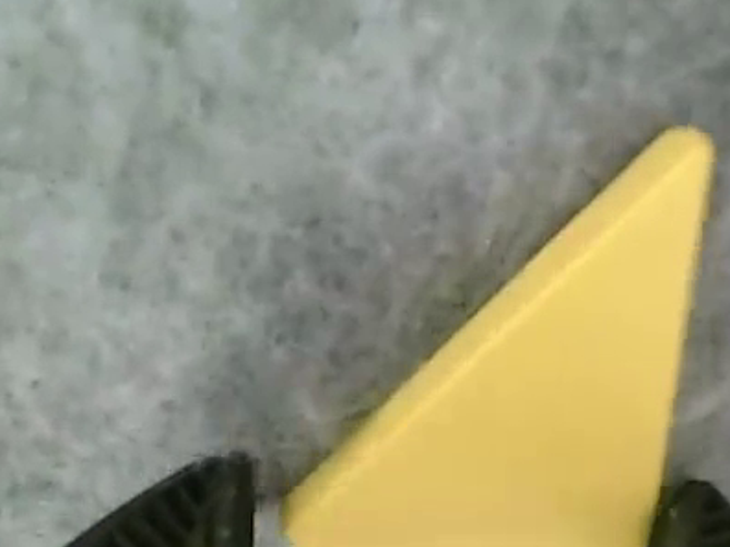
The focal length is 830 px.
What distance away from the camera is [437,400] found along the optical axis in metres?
0.11

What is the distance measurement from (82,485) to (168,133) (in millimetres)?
53

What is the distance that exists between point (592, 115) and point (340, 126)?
0.097 ft

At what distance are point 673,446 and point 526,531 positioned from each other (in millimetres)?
24

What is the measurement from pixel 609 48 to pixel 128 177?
0.06 m

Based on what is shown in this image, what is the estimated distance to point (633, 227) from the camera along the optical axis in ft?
0.34

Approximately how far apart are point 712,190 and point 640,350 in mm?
21

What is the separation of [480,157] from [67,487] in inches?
2.88

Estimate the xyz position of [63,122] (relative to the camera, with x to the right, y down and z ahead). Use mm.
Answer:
(-36, -18, 99)

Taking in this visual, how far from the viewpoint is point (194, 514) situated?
103 mm

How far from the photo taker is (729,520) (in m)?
0.11

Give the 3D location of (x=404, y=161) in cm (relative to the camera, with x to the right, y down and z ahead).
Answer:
(0.5, -1.4, 10.4)

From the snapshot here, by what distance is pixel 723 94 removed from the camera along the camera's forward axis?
10.4 cm

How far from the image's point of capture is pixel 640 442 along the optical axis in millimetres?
110

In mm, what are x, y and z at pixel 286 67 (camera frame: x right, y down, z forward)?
(-9, -24, 99)

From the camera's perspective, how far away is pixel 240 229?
105mm

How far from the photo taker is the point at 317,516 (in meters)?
0.11

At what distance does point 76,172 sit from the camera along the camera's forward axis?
101 mm
